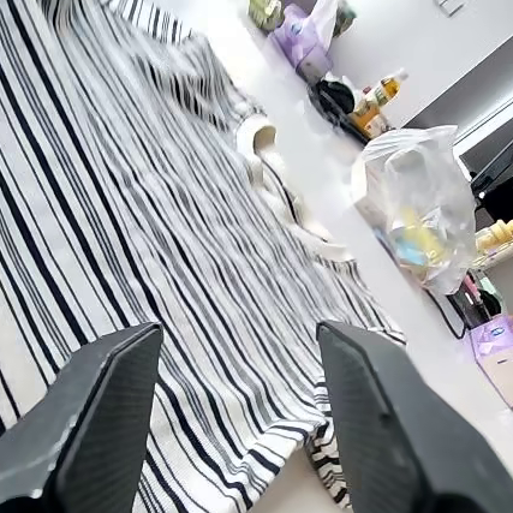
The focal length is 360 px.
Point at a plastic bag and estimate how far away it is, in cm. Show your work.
Location: (410, 182)
Edges: (398, 130), (438, 291)
Apparent span = √((438 - 398)² + (291 - 130)²) = 166 px
Real span ≈ 25.7 cm
Depth = focal length × real span / apparent span = 360 × 25.7 / 166 = 55.7 cm
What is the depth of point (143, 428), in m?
0.090
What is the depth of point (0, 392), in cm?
10.1
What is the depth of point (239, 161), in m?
0.303
